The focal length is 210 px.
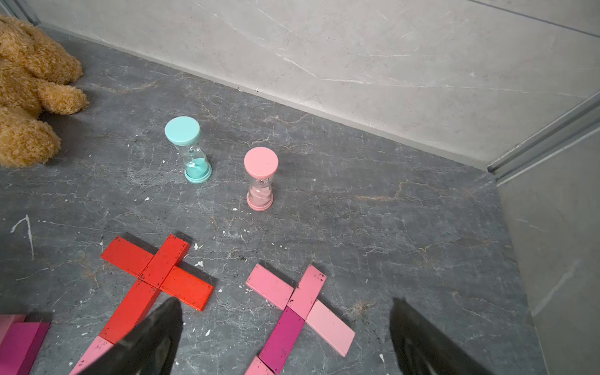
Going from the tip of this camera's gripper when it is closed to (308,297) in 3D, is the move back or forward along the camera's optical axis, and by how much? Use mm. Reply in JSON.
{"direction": "forward", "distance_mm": 179}

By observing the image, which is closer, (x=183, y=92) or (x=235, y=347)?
(x=235, y=347)

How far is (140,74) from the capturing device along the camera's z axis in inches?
18.01

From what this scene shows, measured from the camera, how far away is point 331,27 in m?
0.372

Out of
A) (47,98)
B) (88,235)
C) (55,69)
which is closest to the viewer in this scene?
(88,235)

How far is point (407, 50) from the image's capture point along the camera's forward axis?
36.5cm

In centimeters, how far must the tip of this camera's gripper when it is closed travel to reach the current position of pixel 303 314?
19.7

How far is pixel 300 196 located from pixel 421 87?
30.4 centimetres

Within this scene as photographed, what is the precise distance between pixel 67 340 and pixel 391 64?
597 mm

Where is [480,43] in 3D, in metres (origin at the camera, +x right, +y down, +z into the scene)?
(0.304, -0.212, 0.332)

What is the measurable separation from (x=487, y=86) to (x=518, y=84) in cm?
4.3

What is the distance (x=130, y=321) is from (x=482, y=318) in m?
0.467

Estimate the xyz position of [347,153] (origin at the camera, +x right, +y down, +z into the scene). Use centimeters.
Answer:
(11.7, -6.4, 42.3)

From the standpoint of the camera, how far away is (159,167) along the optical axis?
356 millimetres

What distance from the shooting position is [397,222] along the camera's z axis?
0.360m

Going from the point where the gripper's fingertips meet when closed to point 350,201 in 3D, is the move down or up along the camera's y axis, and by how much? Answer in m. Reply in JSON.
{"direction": "up", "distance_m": 0.029}

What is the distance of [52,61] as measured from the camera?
37.9 cm

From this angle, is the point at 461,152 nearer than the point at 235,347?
No

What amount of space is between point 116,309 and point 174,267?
0.070m

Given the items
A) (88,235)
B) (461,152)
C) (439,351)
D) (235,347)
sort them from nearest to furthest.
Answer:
(439,351) → (235,347) → (88,235) → (461,152)

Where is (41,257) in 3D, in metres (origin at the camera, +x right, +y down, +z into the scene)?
(-0.323, 0.084, 0.273)

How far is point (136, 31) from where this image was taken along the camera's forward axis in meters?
0.471

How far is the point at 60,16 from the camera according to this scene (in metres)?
0.495

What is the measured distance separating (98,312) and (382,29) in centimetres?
55.9

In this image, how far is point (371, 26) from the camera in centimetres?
35.4

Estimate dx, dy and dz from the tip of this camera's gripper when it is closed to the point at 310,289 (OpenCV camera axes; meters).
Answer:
(0.028, 0.075, 0.184)

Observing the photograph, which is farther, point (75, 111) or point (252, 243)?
point (75, 111)
